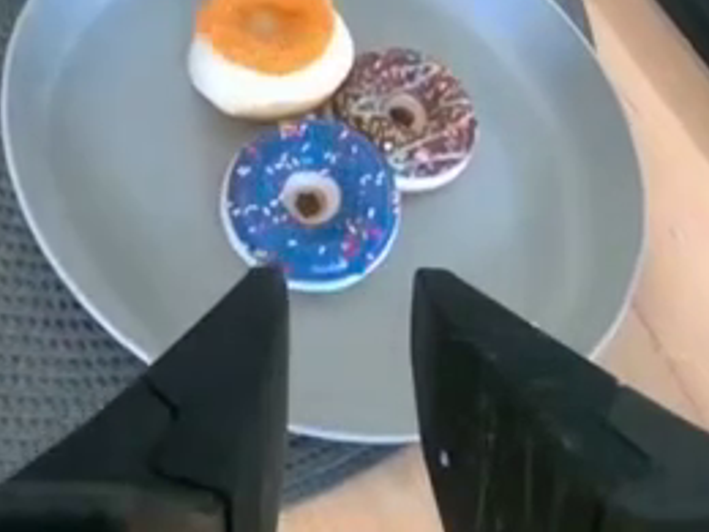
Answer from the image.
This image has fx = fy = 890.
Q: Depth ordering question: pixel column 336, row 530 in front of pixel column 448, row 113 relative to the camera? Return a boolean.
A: true
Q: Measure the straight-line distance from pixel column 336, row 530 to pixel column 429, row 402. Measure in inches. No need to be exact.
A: The straight-line distance between pixel column 336, row 530 and pixel column 429, row 402 is 6 inches.
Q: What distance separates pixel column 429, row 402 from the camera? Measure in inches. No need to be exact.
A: In this image, the depth of pixel column 429, row 402 is roughly 4 inches.
